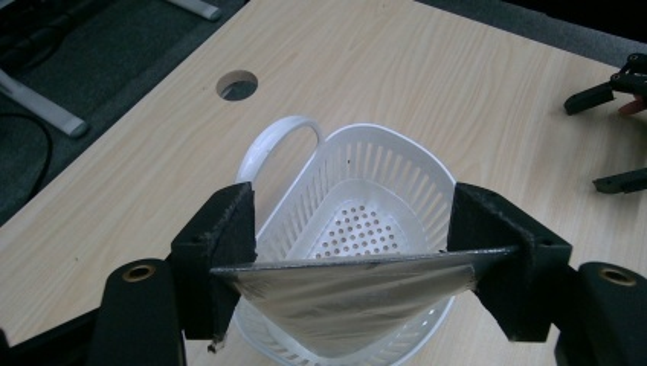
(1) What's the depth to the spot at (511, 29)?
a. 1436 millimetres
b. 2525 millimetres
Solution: a. 1436 millimetres
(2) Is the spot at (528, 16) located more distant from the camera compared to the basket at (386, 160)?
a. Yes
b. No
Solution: a. Yes
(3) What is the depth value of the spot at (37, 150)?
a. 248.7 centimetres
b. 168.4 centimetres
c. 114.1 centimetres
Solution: c. 114.1 centimetres
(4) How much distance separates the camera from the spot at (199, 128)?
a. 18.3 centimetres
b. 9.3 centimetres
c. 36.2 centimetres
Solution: c. 36.2 centimetres
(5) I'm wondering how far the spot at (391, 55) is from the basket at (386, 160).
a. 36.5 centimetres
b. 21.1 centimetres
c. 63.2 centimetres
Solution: b. 21.1 centimetres
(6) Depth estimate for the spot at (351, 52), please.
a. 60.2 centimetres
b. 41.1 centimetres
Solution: b. 41.1 centimetres
